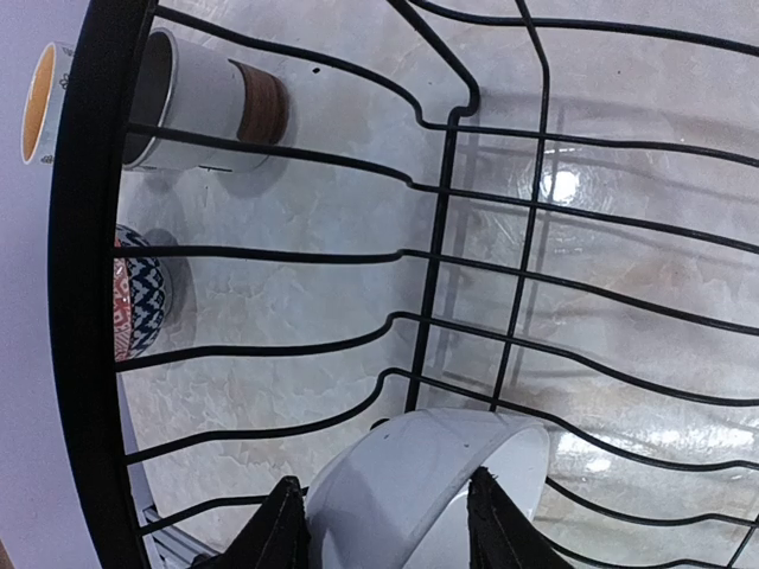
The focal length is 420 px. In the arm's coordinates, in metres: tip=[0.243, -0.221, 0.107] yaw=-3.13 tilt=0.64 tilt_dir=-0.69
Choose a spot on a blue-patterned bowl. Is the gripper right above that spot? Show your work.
Blue-patterned bowl: at (148, 277)
Going straight down, the gripper lands at: (385, 492)
Offset right in the picture ≈ -0.226 m
Offset up in the picture ≈ 0.051 m
Picture right, in the arm's axes = (cos(yaw), sin(yaw)) = (cos(-3.13), sin(-3.13)) = (-1.000, -0.012)
Picture up, in the arm's axes = (-sin(yaw), cos(yaw)) = (0.012, -1.000)
Move = offset right × picture right + offset up × picture up = -0.226 × (-1.000, -0.012) + 0.051 × (0.012, -1.000) = (0.227, -0.048) m
Target = tip + move = (0.243, -0.221) + (0.227, -0.048) = (0.470, -0.269) m
Length of the move = √(0.227² + (-0.048)²) = 0.232 m
Lined up (within 0.02 m)? 0.232 ≥ 0.02, so no
